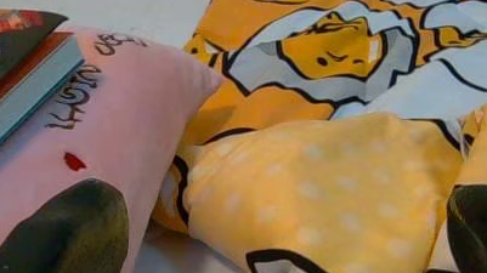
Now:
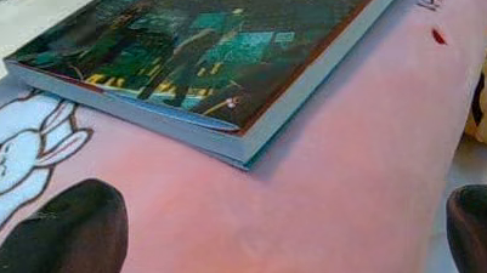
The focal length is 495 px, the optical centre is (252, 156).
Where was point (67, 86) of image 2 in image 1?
out of view
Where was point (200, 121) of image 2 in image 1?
out of view
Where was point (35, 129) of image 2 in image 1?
out of view
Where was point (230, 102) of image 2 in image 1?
out of view
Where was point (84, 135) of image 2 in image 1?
out of view
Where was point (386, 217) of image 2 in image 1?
out of view
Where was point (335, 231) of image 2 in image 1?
out of view
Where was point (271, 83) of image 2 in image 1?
out of view
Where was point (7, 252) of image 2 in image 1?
on the gripper
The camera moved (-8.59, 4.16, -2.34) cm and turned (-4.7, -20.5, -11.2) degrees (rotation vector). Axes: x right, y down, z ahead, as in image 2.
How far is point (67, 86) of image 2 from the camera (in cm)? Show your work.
Same point in image 1: out of view, so can't triangulate
Estimated depth ≈ 21.3 cm
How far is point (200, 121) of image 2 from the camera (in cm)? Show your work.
Same point in image 1: out of view, so can't triangulate
Estimated depth ≈ 17.3 cm
